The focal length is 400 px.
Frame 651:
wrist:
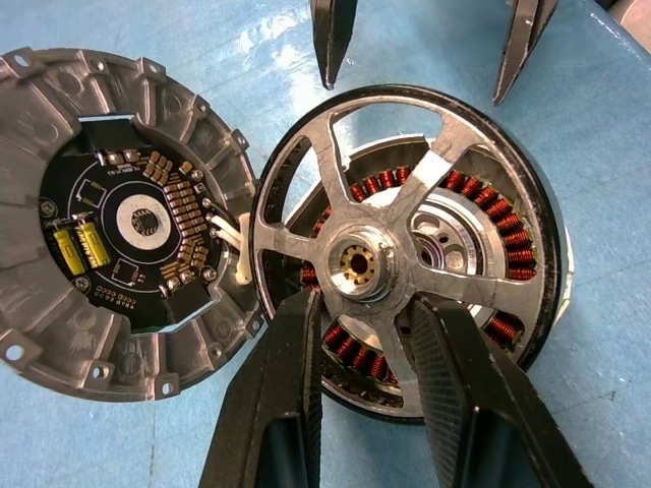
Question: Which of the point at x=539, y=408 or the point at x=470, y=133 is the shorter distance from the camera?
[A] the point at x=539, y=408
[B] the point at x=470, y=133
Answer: A

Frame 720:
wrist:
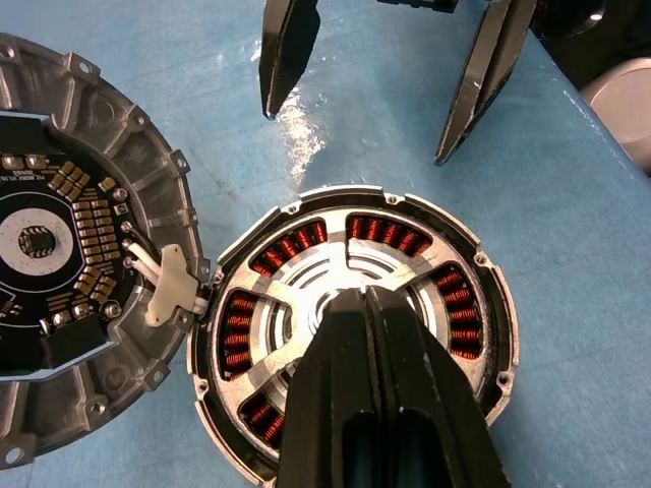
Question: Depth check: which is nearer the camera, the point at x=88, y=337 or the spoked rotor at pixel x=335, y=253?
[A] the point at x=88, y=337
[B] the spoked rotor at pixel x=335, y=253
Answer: A

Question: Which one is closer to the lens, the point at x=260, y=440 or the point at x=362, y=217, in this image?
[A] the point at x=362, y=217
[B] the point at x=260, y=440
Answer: B

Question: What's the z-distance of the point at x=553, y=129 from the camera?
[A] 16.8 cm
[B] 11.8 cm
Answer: A

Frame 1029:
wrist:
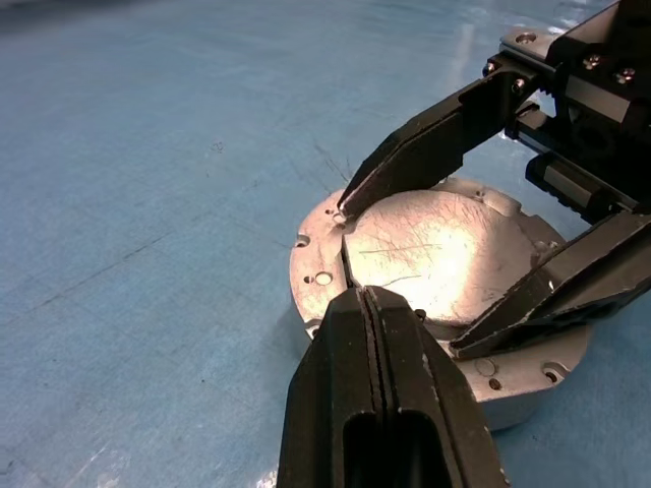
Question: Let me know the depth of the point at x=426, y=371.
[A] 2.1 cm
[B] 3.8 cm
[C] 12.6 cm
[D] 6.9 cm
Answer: D

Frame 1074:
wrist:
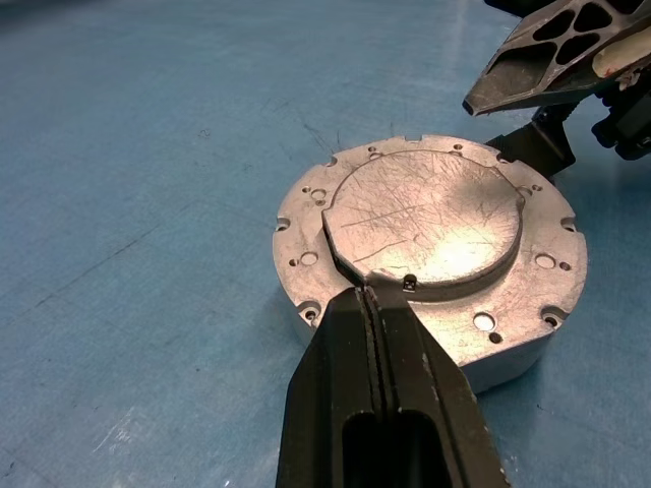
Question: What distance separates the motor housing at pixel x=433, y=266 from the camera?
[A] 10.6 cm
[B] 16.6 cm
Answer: A

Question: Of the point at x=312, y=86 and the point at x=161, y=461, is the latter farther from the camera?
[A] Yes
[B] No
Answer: B

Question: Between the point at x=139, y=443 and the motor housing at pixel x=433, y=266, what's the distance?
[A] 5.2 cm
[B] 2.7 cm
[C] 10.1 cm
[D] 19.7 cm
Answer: C

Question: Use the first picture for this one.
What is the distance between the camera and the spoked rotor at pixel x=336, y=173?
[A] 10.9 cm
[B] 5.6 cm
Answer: A

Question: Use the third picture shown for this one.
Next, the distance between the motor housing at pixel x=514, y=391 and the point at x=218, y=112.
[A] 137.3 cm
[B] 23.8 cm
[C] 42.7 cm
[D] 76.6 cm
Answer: B

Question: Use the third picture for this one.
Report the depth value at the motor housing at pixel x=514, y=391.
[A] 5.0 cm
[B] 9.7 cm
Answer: B

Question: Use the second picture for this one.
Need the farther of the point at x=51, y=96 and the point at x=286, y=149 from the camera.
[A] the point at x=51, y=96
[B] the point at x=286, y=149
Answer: B

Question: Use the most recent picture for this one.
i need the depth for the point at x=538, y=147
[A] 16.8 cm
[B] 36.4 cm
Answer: A

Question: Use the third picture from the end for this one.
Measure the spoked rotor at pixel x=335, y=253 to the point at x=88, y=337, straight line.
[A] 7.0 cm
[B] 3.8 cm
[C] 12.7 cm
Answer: A

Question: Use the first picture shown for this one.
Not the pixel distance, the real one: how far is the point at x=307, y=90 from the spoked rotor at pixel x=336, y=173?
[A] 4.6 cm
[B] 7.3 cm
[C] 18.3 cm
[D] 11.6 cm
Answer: D

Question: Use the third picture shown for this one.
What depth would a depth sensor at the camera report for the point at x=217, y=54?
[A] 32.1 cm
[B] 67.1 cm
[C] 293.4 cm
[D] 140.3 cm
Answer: A

